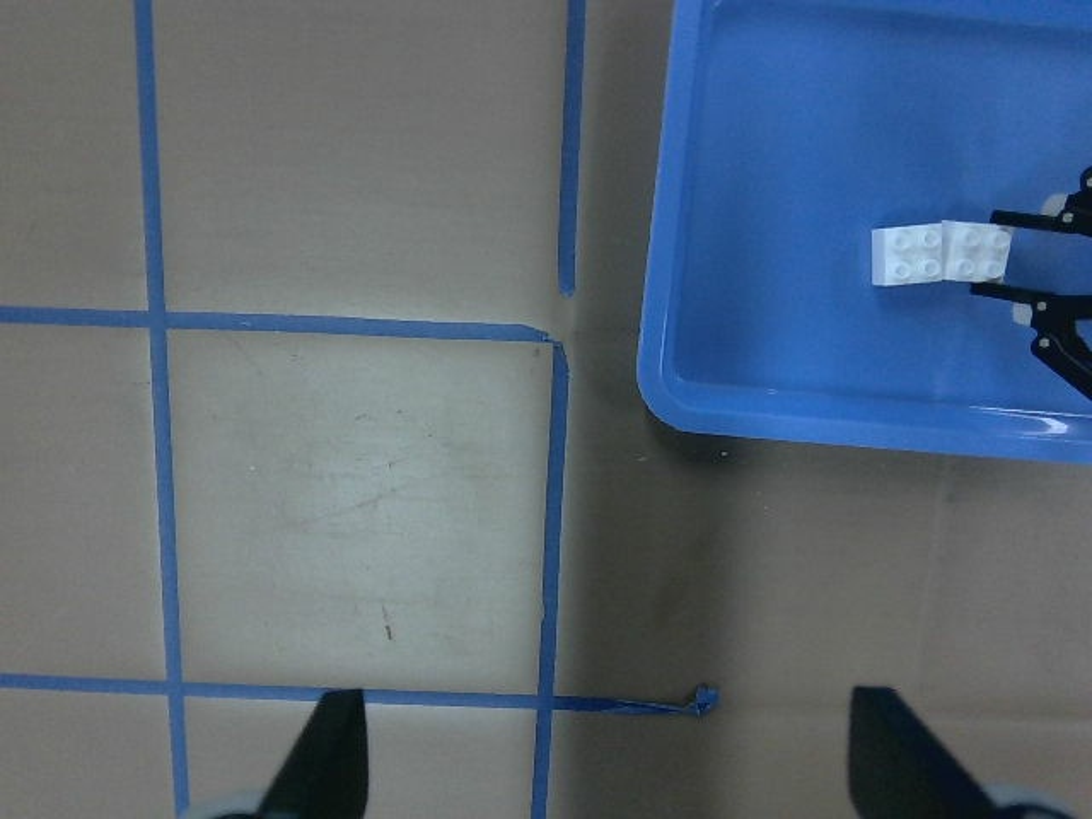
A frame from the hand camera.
Q1. To grasp the block @ <905, 251>, what opening width is needed?
A1. About 0.036 metres.

